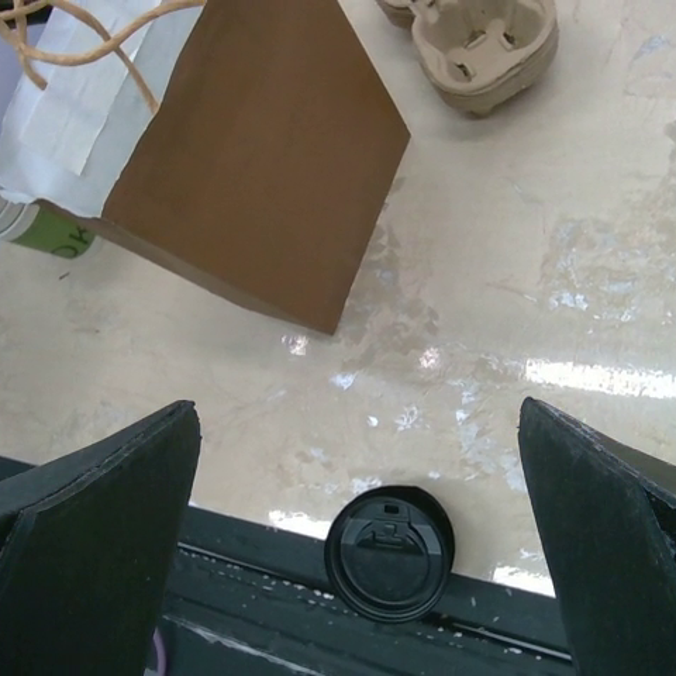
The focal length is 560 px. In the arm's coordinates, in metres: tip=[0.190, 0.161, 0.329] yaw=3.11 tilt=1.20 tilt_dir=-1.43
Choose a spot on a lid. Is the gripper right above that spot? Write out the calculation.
Lid: pixel (389, 542)
Where the gripper would land: (525, 476)
Offset right in the image ~ -0.094 m
Offset up in the image ~ -0.049 m
Image right, in the arm's axes = (cos(yaw), sin(yaw)) = (cos(3.11), sin(3.11)) = (-1.000, 0.032)
Image up, in the arm's axes = (-sin(yaw), cos(yaw)) = (-0.032, -1.000)
Move = offset right * image right + offset up * image up = -0.094 * (-1.000, 0.032) + (-0.049) * (-0.032, -1.000) = (0.096, 0.046) m
New position = tip + move = (0.190, 0.161) + (0.096, 0.046) = (0.286, 0.207) m
Length of the move = sqrt(0.096**2 + 0.046**2) = 0.106 m
Lined up (within 0.02 m)? 0.106 >= 0.02, so no
